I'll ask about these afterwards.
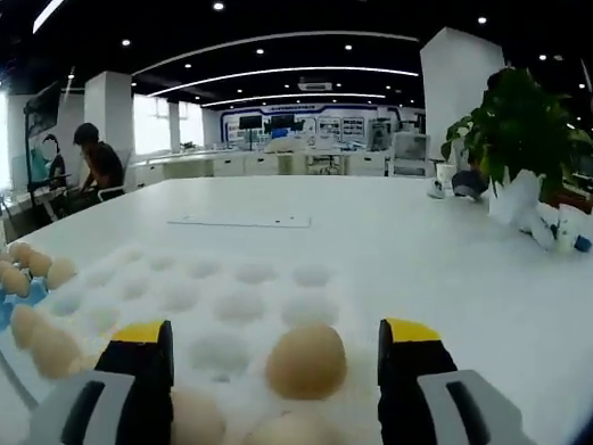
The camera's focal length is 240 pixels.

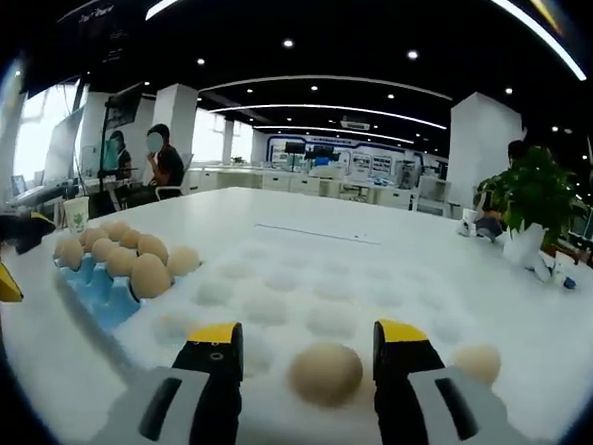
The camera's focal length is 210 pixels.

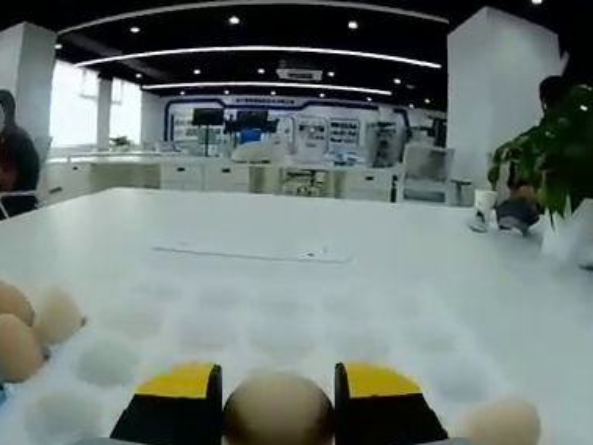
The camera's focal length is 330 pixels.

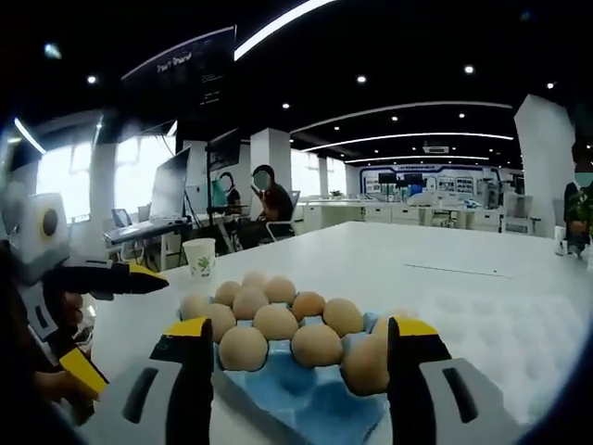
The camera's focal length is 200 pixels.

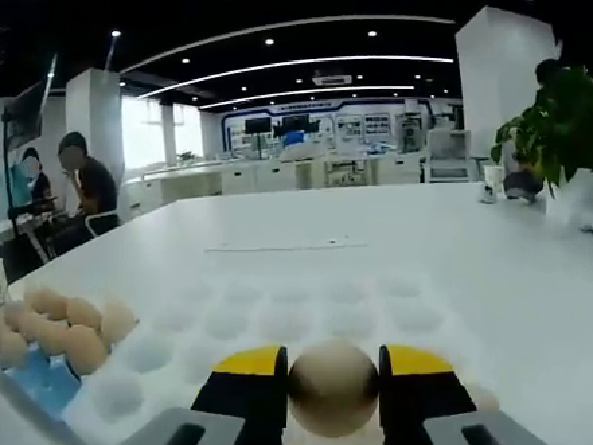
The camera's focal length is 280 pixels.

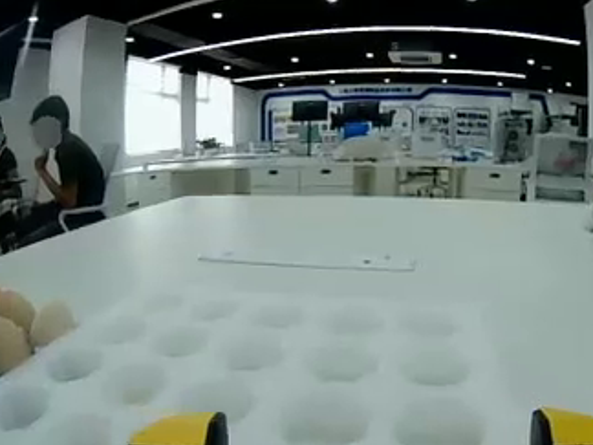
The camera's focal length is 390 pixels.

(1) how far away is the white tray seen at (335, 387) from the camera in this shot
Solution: 18.6 centimetres
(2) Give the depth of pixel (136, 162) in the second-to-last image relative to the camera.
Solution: 490.3 centimetres
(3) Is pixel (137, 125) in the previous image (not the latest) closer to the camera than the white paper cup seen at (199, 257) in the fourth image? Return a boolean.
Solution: false
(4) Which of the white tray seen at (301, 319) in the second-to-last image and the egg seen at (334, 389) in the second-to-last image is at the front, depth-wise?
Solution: the egg
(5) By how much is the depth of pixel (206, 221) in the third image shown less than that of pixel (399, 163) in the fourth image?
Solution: 498.8 centimetres
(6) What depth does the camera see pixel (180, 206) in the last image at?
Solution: 102.6 centimetres
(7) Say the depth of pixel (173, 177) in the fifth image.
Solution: 313.9 centimetres
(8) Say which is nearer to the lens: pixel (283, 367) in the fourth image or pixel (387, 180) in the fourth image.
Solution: pixel (283, 367) in the fourth image
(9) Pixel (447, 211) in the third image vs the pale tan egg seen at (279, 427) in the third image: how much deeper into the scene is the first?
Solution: 84.8 centimetres
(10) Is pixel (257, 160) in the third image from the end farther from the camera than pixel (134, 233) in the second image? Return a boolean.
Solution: true
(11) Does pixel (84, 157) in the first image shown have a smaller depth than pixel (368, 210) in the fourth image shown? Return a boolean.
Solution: true
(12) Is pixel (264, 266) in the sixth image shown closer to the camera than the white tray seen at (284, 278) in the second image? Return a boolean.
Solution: false
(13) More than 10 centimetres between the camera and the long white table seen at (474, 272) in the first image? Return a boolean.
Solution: true
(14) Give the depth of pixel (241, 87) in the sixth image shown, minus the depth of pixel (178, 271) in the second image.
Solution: 612.7 centimetres
